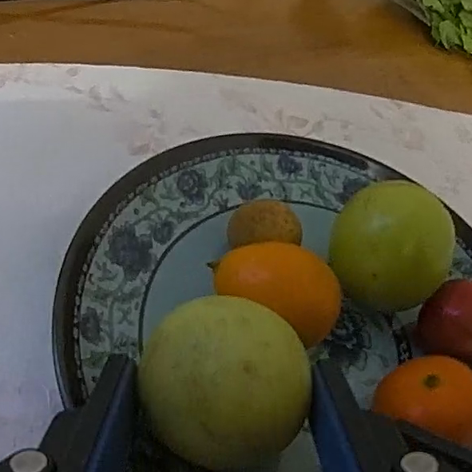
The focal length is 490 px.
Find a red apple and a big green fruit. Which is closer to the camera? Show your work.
Red apple: pixel (462, 320), depth ≈ 14.5 cm
Big green fruit: pixel (223, 374), depth ≈ 10.0 cm
Compare the depths: 10.0 < 14.5
Answer: big green fruit
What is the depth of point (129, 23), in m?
0.296
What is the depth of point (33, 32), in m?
0.269
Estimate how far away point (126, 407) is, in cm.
10.3
